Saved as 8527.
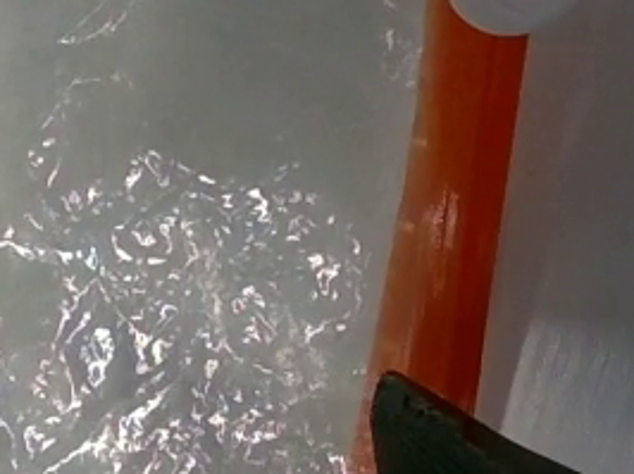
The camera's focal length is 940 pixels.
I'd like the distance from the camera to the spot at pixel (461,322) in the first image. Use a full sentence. Looking through the camera, the spot at pixel (461,322) in the first image is about 6.1 inches away.
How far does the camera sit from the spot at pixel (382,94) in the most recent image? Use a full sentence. From where the picture was taken, the spot at pixel (382,94) in the most recent image is about 6.1 inches away.
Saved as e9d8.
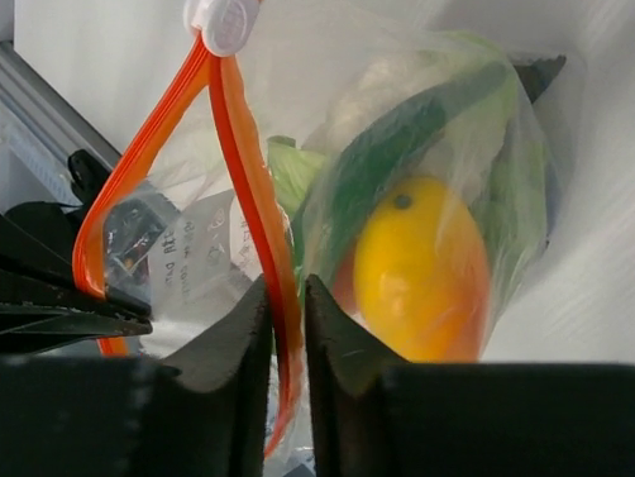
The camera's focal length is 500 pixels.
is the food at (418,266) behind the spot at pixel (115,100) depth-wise no
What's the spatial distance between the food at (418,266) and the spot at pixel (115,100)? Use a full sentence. The distance separating the food at (418,266) and the spot at pixel (115,100) is roughly 16.8 inches.
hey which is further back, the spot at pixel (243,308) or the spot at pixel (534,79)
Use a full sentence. Of the spot at pixel (243,308) and the spot at pixel (534,79), the more distant from the viewpoint is the spot at pixel (534,79).
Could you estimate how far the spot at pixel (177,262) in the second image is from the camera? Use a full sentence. The spot at pixel (177,262) in the second image appears at a camera distance of 7.9 inches.
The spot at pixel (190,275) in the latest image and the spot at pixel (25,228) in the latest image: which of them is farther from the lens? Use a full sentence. When the spot at pixel (190,275) in the latest image and the spot at pixel (25,228) in the latest image are compared by camera distance, the farther is the spot at pixel (25,228) in the latest image.
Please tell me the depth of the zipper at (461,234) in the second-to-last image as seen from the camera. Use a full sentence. Relative to the camera, the zipper at (461,234) in the second-to-last image sits at a depth of 5.8 inches.
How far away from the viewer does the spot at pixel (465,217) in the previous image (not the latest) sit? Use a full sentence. From where the picture was taken, the spot at pixel (465,217) in the previous image (not the latest) is about 5.7 inches away.
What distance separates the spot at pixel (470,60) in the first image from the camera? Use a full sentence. The camera is separated from the spot at pixel (470,60) in the first image by 5.3 inches.
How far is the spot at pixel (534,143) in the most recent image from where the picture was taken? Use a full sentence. The range from the camera to the spot at pixel (534,143) in the most recent image is 10.3 inches.
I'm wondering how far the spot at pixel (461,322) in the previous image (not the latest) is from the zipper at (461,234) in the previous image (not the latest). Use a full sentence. A straight line from the zipper at (461,234) in the previous image (not the latest) to the spot at pixel (461,322) in the previous image (not the latest) would be 0.6 inches long.
